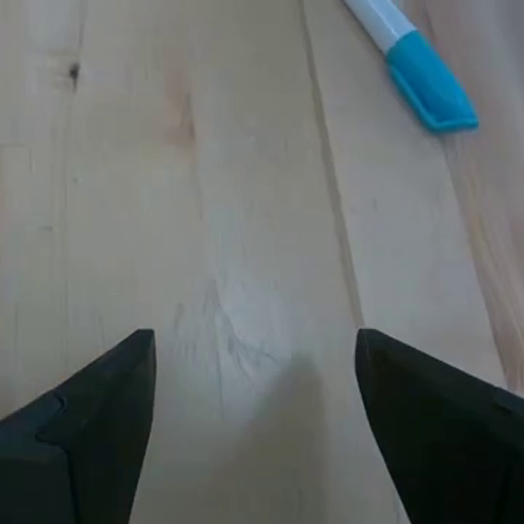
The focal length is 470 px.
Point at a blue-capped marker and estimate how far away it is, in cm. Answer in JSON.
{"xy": [421, 74], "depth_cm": 15.6}
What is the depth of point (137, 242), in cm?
12.2
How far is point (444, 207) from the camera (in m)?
0.15
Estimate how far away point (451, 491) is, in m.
0.07
